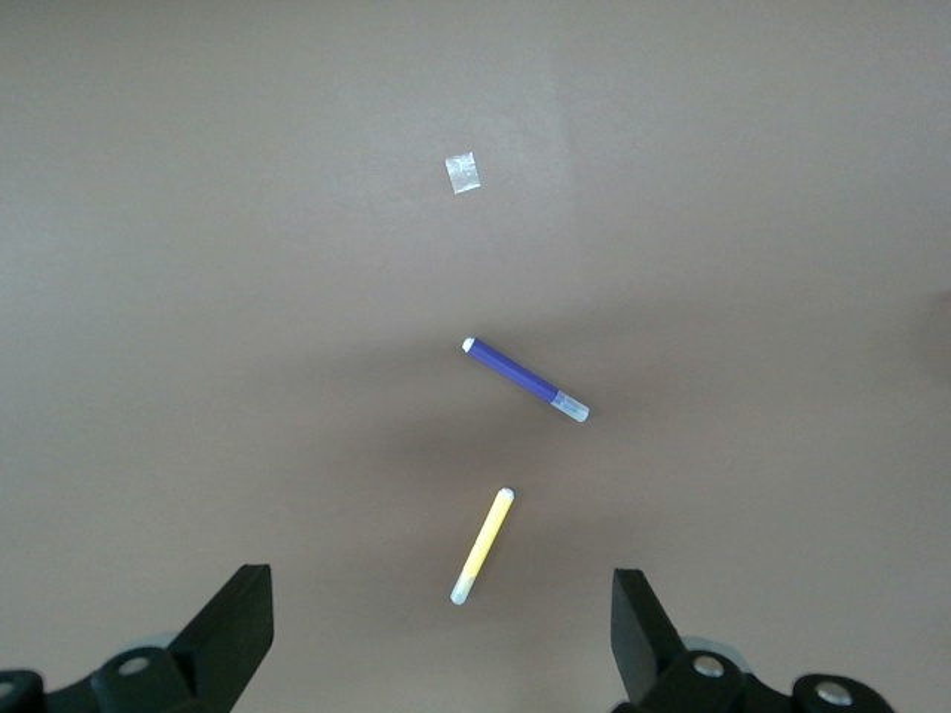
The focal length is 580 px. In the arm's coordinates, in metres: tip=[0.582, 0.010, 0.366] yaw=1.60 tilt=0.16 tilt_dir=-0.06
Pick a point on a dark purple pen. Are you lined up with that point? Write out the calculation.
Dark purple pen: pixel (525, 381)
Spot straight below the gripper: (474, 329)
Gap right in the picture: about 0.046 m
Gap up in the picture: about -0.047 m
Picture right, in the arm's axes = (cos(yaw), sin(yaw)) = (cos(1.60), sin(1.60)) = (-0.029, 1.000)
Picture up, in the arm's axes = (-sin(yaw), cos(yaw)) = (-1.000, -0.029)
Move = gap right * picture right + gap up * picture up = 0.046 * (-0.029, 1.000) + (-0.047) * (-1.000, -0.029) = (0.046, 0.047) m
Target = tip + move = (0.582, 0.010) + (0.046, 0.047) = (0.628, 0.057) m
Length of the move = sqrt(0.046^2 + 0.047^2) = 0.066 m
Lined up (within 0.02 m)? 0.066 >= 0.02, so no
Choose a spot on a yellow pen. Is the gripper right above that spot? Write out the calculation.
Yellow pen: pixel (483, 544)
Spot straight below the gripper: (474, 329)
Gap right in the picture: about 0.005 m
Gap up in the picture: about -0.213 m
Picture right, in the arm's axes = (cos(yaw), sin(yaw)) = (cos(1.60), sin(1.60)) = (-0.029, 1.000)
Picture up, in the arm's axes = (-sin(yaw), cos(yaw)) = (-1.000, -0.029)
Move = gap right * picture right + gap up * picture up = 0.005 * (-0.029, 1.000) + (-0.213) * (-1.000, -0.029) = (0.213, 0.011) m
Target = tip + move = (0.582, 0.010) + (0.213, 0.011) = (0.795, 0.021) m
Length of the move = sqrt(0.213^2 + 0.011^2) = 0.213 m
Lined up (within 0.02 m)? 0.213 >= 0.02, so no
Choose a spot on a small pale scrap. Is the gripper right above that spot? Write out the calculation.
Small pale scrap: pixel (464, 174)
Spot straight below the gripper: (474, 329)
Gap right in the picture: about -0.005 m
Gap up in the picture: about 0.136 m
Picture right, in the arm's axes = (cos(yaw), sin(yaw)) = (cos(1.60), sin(1.60)) = (-0.029, 1.000)
Picture up, in the arm's axes = (-sin(yaw), cos(yaw)) = (-1.000, -0.029)
Move = gap right * picture right + gap up * picture up = -0.005 * (-0.029, 1.000) + 0.136 * (-1.000, -0.029) = (-0.136, -0.009) m
Target = tip + move = (0.582, 0.010) + (-0.136, -0.009) = (0.446, 0.001) m
Length of the move = sqrt((-0.136)^2 + (-0.009)^2) = 0.136 m
Lined up (within 0.02 m)? 0.136 >= 0.02, so no
